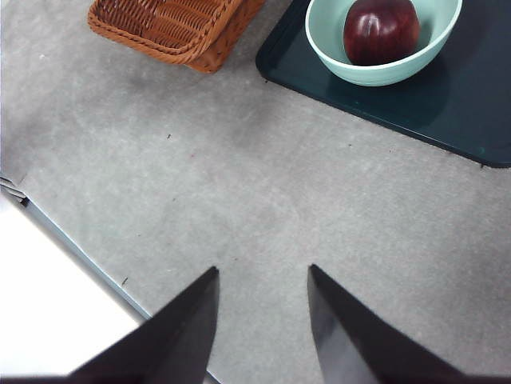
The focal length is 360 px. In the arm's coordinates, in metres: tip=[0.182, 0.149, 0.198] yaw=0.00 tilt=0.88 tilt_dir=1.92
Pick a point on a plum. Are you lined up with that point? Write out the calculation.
Plum: at (382, 30)
Where the gripper would land if lowered vertically: (349, 324)
Error right in the picture ≈ 0.056 m
Error up in the picture ≈ 0.214 m
Picture right, in the arm's axes = (cos(yaw), sin(yaw)) = (cos(0.00), sin(0.00)) = (1.000, 0.000)
Picture up, in the arm's axes = (-sin(yaw), cos(yaw)) = (0.000, 1.000)
Move = error right × picture right + error up × picture up = 0.056 × (1.000, 0.000) + 0.214 × (0.000, 1.000) = (0.056, 0.214) m
Goal = tip + move = (0.182, 0.149) + (0.056, 0.214) = (0.238, 0.363) m
Distance to move = √(0.056² + 0.214²) = 0.221 m
Lined up (within 0.02 m)? 0.221 ≥ 0.02, so no
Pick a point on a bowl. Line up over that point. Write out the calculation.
Bowl: at (375, 73)
Where the gripper would land if lowered vertically: (349, 324)
Error right in the picture ≈ 0.046 m
Error up in the picture ≈ 0.176 m
Picture right, in the arm's axes = (cos(yaw), sin(yaw)) = (cos(0.00), sin(0.00)) = (1.000, 0.000)
Picture up, in the arm's axes = (-sin(yaw), cos(yaw)) = (0.000, 1.000)
Move = error right × picture right + error up × picture up = 0.046 × (1.000, 0.000) + 0.176 × (0.000, 1.000) = (0.046, 0.176) m
Goal = tip + move = (0.182, 0.149) + (0.046, 0.176) = (0.228, 0.325) m
Distance to move = √(0.046² + 0.176²) = 0.182 m
Lined up before the move (within 0.02 m)? 0.182 ≥ 0.02, so no
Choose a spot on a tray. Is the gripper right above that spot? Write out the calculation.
Tray: at (448, 112)
Where the gripper would land if lowered vertically: (349, 324)
Error right in the picture ≈ 0.097 m
Error up in the picture ≈ 0.163 m
Picture right, in the arm's axes = (cos(yaw), sin(yaw)) = (cos(0.00), sin(0.00)) = (1.000, 0.000)
Picture up, in the arm's axes = (-sin(yaw), cos(yaw)) = (0.000, 1.000)
Move = error right × picture right + error up × picture up = 0.097 × (1.000, 0.000) + 0.163 × (0.000, 1.000) = (0.097, 0.163) m
Goal = tip + move = (0.182, 0.149) + (0.097, 0.163) = (0.279, 0.312) m
Distance to move = √(0.097² + 0.163²) = 0.190 m
Lined up (within 0.02 m)? 0.190 ≥ 0.02, so no
